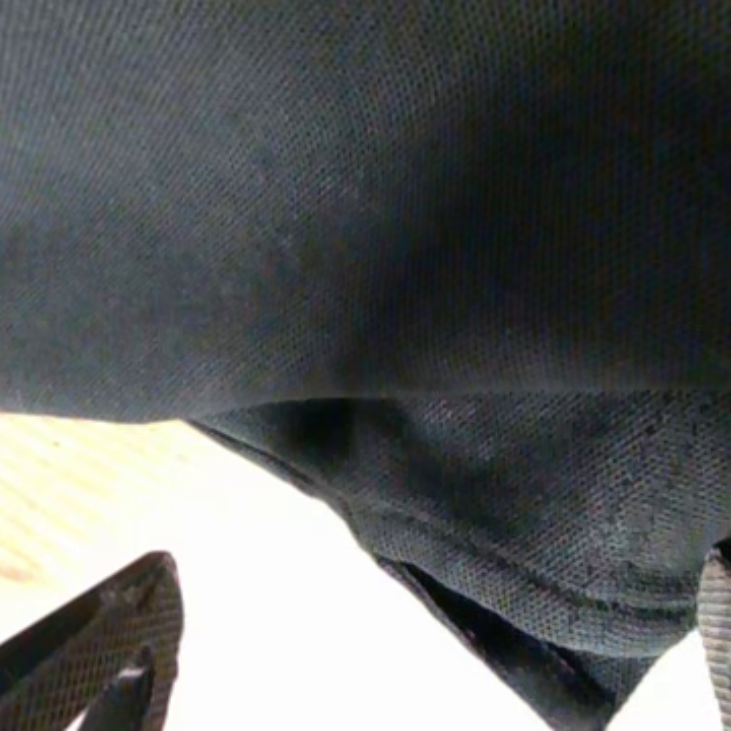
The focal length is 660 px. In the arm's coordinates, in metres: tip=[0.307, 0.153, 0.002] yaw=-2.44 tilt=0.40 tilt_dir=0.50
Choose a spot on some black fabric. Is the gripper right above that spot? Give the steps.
Black fabric: pixel (516, 252)
Spot straight below the gripper: (461, 561)
Offset right in the image ≈ 0.008 m
Offset up in the image ≈ 0.051 m
Image right, in the arm's axes = (cos(yaw), sin(yaw)) = (cos(-2.44), sin(-2.44)) = (-0.764, -0.645)
Image up, in the arm's axes = (-sin(yaw), cos(yaw)) = (0.645, -0.764)
Move = offset right × image right + offset up × image up = 0.008 × (-0.764, -0.645) + 0.051 × (0.645, -0.764) = (0.027, -0.044) m
Goal = tip + move = (0.307, 0.153) + (0.027, -0.044) = (0.334, 0.109) m
Distance to move = √(0.027² + (-0.044)²) = 0.052 m
Lined up (within 0.02 m)? 0.052 ≥ 0.02, so no
